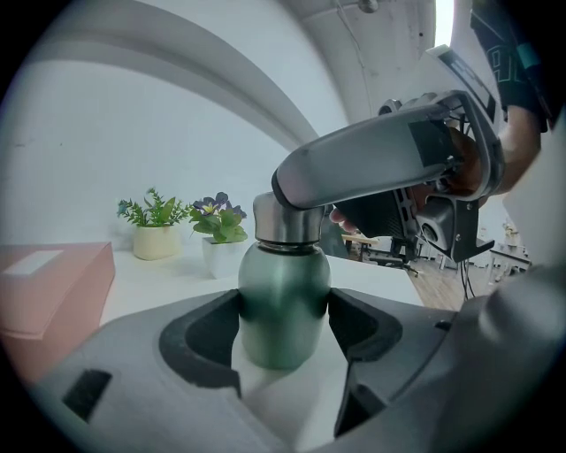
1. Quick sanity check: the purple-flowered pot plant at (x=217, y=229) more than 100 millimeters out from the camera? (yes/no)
Yes.
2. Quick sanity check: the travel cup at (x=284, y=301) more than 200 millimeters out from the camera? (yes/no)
No.
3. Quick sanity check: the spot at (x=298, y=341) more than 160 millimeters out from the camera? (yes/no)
No.
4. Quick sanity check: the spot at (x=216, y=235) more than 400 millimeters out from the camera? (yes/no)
No.
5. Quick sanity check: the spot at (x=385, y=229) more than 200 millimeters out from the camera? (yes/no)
No.
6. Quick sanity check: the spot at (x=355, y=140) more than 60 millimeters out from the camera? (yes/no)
No.
